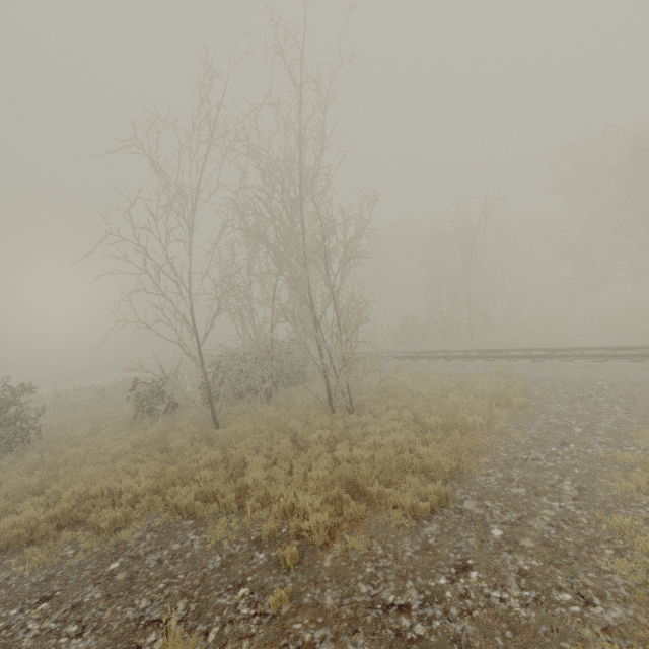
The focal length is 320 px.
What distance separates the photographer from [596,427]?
8594 mm

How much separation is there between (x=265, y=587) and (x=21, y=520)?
6.37 metres

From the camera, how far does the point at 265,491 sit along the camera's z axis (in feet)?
25.4

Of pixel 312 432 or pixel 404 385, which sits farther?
pixel 404 385

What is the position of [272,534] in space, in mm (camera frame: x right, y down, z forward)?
(-1015, 4091, 6309)

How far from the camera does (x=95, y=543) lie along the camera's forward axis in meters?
7.05

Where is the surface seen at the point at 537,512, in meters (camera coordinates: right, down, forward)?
(3.82, 3.36, 5.80)

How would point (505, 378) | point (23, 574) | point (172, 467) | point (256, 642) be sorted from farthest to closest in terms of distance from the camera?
point (505, 378), point (172, 467), point (23, 574), point (256, 642)

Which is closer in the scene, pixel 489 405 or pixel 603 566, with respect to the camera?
pixel 603 566

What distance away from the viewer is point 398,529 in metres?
5.94

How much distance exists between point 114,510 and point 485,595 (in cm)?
791

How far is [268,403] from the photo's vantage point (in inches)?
602

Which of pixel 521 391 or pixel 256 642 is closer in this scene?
pixel 256 642

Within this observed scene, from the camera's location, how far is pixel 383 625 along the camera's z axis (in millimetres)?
4215

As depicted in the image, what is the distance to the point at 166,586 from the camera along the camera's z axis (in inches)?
216

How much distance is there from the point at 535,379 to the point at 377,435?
725cm

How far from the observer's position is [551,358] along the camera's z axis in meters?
13.8

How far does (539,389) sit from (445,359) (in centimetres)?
559

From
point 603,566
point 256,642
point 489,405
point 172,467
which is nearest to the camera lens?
point 256,642
